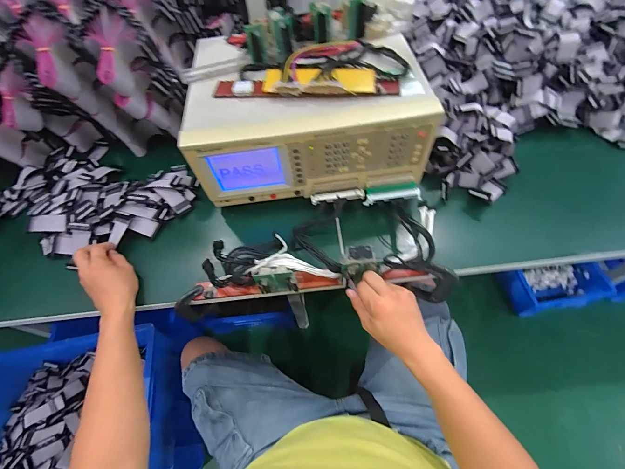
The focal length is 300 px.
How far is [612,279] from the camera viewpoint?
1096mm

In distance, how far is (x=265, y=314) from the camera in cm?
125.2

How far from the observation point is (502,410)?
3.784 feet

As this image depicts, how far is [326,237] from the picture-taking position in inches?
22.80

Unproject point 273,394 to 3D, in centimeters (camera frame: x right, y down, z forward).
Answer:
(-8.2, 33.3, 62.3)

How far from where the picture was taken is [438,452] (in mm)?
470

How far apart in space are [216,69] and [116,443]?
0.609 m

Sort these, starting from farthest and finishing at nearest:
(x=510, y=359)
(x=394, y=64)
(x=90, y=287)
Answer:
(x=510, y=359), (x=394, y=64), (x=90, y=287)

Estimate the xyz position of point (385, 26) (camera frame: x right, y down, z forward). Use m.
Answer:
(0.146, -0.415, 0.595)

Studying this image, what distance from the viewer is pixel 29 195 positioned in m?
0.676

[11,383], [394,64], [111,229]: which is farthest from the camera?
[11,383]

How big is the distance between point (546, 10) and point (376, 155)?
0.608m

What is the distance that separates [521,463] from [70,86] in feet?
2.848

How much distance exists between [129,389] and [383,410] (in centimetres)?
41.3

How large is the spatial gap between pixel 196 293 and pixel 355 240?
31.3cm

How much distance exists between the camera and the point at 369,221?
609 mm

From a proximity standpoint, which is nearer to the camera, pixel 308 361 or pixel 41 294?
pixel 41 294

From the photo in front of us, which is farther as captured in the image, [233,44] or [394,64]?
[233,44]

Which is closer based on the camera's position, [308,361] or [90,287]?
[90,287]

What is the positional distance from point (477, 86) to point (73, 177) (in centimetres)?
94.1

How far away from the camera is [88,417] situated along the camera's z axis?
398 millimetres

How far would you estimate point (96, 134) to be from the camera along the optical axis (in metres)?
0.787

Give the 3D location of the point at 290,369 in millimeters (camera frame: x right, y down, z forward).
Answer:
(-91, 562, 1240)
